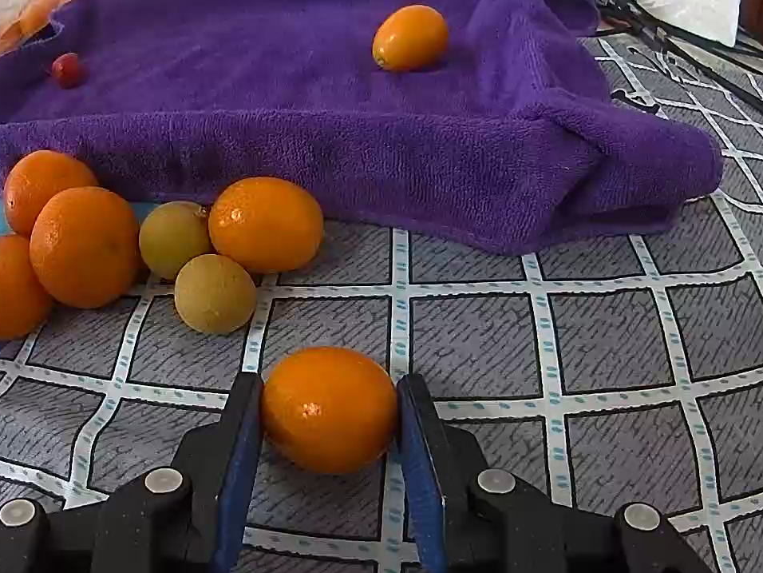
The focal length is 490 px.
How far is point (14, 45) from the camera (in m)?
0.39
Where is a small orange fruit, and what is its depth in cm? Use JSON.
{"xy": [326, 398], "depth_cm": 10.1}
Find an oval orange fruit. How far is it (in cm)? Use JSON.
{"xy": [87, 261], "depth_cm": 14.3}
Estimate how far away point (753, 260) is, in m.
0.12
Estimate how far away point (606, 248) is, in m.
0.15
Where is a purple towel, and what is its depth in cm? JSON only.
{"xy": [220, 77], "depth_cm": 24.7}
